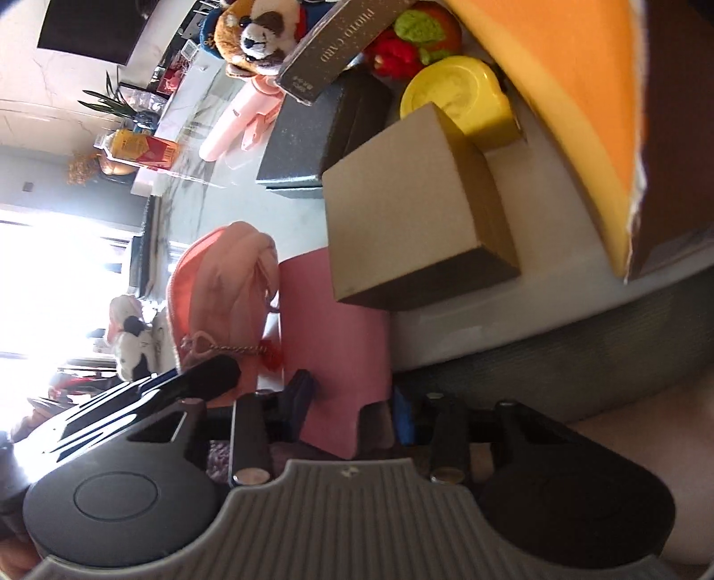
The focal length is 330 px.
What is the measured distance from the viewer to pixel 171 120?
164.3cm

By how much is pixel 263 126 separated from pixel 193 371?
0.758ft

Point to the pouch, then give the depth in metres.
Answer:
(222, 275), 0.152 metres

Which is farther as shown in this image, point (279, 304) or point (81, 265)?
point (81, 265)

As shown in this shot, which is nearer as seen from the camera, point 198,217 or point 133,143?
point 198,217

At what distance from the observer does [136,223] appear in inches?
92.19

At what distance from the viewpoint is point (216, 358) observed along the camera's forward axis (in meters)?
0.152

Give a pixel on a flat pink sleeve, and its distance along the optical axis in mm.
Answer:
(334,329), 149 mm

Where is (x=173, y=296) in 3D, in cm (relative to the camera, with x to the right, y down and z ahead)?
(-8.7, -0.2, 14.7)

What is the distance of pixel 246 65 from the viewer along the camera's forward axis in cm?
18.1

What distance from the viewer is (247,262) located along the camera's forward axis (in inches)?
6.19

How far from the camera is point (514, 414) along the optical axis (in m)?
0.078

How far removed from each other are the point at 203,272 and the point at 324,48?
12.1 cm

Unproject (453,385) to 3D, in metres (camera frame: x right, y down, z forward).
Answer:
(0.042, 0.035, 0.132)

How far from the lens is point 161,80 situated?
59.07 inches

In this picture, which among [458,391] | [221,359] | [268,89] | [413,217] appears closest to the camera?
[413,217]

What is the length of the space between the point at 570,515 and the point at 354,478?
0.131 feet

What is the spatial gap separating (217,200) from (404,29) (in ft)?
0.920

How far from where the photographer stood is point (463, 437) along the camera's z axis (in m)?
0.071
